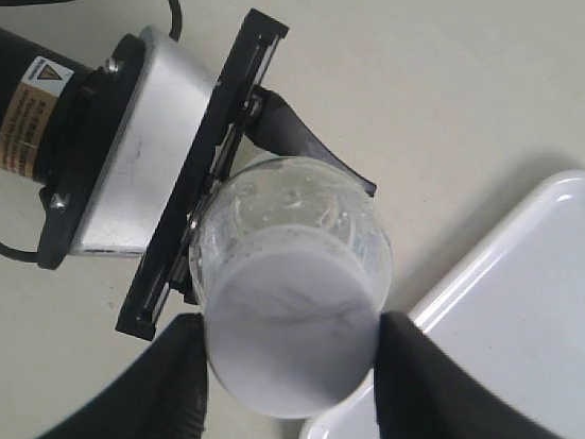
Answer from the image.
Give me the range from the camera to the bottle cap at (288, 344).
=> 4.1 inches
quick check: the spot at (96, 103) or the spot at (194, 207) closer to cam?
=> the spot at (96, 103)
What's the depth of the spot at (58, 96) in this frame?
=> 8.0 inches
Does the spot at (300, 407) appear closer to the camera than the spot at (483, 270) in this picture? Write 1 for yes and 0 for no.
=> 1
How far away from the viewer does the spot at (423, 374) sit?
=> 3.4 inches
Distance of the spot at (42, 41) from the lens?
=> 14.0 inches
